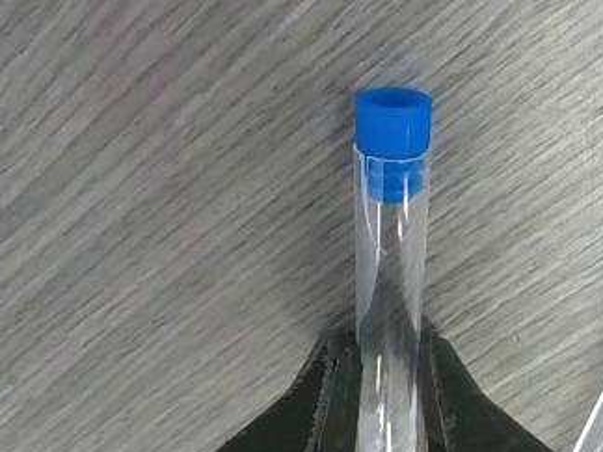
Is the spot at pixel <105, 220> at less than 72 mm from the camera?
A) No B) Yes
A) No
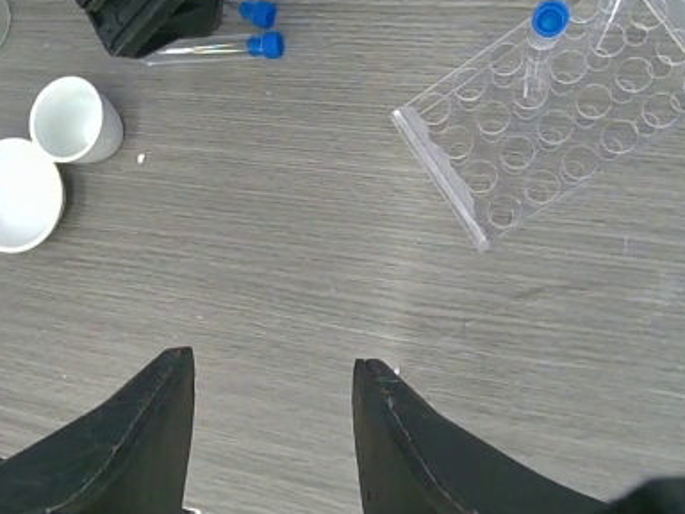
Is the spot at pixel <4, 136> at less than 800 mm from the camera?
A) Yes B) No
A) Yes
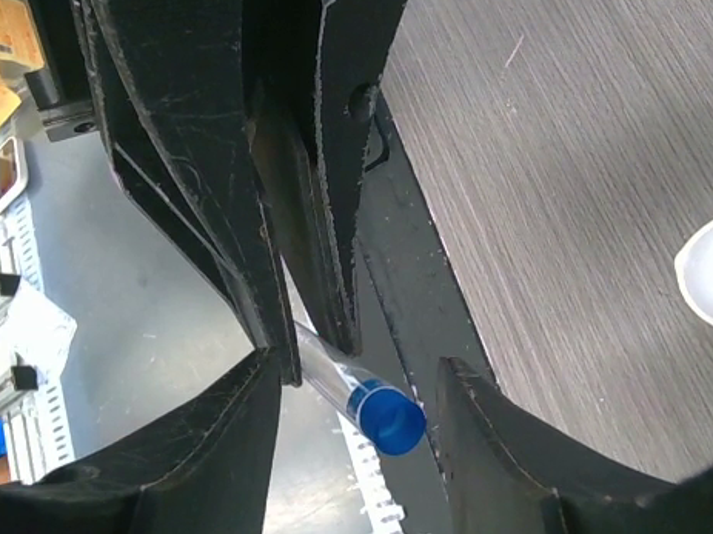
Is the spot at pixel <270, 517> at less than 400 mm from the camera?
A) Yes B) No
B) No
